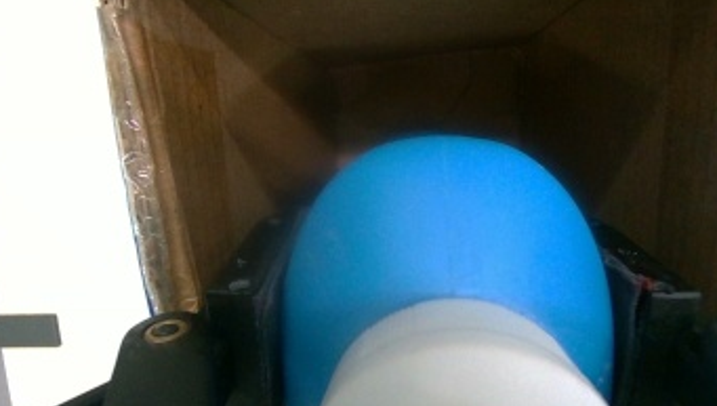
Operator: Depth of the brown box walls at <200, 137> from the viewer? Reply in plain English.
Robot: Approximately 7.6 cm.
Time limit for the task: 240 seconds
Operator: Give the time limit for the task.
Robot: 240 seconds
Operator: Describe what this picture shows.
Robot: A close-up view looks into a brown cardboard box, with a blue and white rounded object between black gripper jaws and a bright white area at the left.
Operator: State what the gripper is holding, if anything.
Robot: The gripper is holding a smooth, rounded blue object with a white part at the near end.
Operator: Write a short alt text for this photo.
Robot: A rounded blue object with a white part in front of it, held between black gripper jaws over a cardboard box.
Operator: Next: the point at <667, 400> or the point at <80, 59>, which is closer to the camera? Reply in plain English.
Robot: It looks like the point at <667, 400> is nearer.
Operator: How far into the scene is the point at <629, 291>, counting from the camera? Reply in plain English.
Robot: Estimated at 7.1 cm.
Operator: What depth does the camera see the point at <604, 301> at? Reply in plain English.
Robot: Roughly 7.3 cm.
